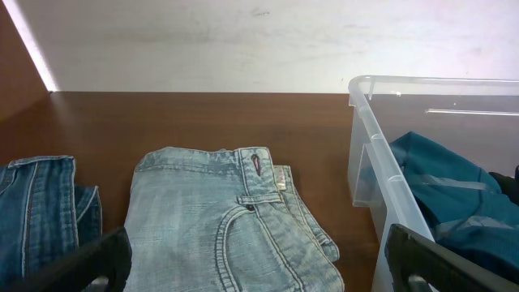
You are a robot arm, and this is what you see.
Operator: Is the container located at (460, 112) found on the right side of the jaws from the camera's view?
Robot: Yep
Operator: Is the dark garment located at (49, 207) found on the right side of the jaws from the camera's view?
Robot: Nope
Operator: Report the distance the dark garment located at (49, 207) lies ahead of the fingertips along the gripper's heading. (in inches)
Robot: 5.4
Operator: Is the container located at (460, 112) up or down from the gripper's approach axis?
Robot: down
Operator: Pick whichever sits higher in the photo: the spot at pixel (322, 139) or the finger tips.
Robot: The spot at pixel (322, 139)
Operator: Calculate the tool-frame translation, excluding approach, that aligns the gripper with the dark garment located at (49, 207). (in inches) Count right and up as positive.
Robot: -8.3, -3.9
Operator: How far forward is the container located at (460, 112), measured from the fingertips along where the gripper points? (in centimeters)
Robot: 23.5
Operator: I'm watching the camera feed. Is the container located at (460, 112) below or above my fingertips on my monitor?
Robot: Above
